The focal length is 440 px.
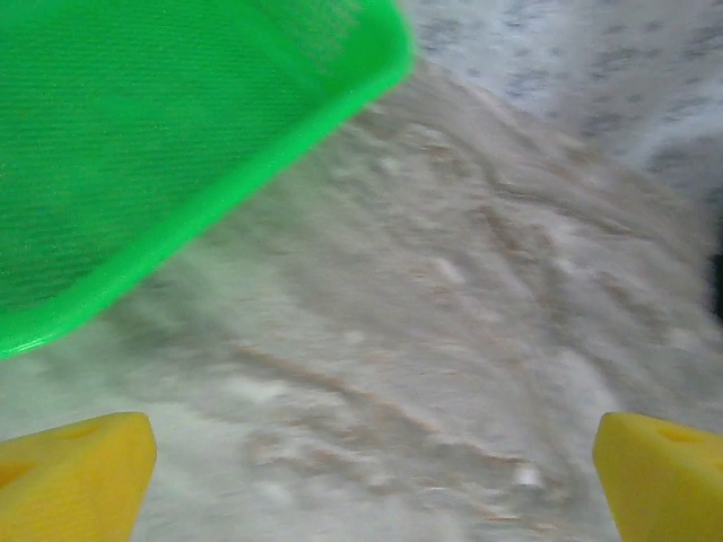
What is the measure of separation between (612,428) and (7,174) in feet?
1.11

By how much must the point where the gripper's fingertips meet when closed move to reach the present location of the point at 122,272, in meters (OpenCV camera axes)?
(-0.108, -0.035, 0.100)

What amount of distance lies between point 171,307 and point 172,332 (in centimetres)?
1.7

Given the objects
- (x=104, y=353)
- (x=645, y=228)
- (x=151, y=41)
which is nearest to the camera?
(x=104, y=353)

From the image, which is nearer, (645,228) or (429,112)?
(429,112)

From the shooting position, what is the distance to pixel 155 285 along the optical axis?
28.8 cm

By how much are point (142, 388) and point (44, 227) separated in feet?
0.38

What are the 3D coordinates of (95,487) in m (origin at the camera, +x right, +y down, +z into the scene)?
(-0.047, 0.037, 0.076)

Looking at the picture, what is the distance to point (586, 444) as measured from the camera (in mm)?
385

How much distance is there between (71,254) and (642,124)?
0.60 metres

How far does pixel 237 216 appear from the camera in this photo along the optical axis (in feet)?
1.08

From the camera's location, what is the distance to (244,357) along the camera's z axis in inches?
11.58

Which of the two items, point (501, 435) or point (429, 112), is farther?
point (429, 112)

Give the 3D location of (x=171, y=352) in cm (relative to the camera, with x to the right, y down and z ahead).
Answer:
(-12.3, 5.1, 27.7)

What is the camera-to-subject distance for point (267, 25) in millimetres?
393

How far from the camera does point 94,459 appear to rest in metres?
0.08

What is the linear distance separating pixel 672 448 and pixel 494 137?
46.8 centimetres

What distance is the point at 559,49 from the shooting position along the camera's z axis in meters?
0.46

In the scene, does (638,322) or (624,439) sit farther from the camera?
(638,322)

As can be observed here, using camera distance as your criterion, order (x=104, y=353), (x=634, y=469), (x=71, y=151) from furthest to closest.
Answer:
(x=71, y=151) → (x=104, y=353) → (x=634, y=469)

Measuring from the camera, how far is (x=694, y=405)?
46.4 centimetres

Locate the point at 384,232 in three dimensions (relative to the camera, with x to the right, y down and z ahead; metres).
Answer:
(0.015, -0.034, 0.381)

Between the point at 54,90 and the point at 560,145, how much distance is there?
0.52m

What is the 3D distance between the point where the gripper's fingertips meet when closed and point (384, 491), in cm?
23.5

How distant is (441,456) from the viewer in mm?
325

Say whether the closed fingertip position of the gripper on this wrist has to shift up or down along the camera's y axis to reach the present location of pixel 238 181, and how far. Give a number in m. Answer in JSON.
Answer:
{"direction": "up", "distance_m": 0.082}

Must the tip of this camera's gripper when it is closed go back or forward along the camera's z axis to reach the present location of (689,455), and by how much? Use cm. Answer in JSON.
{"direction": "back", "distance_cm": 2.3}
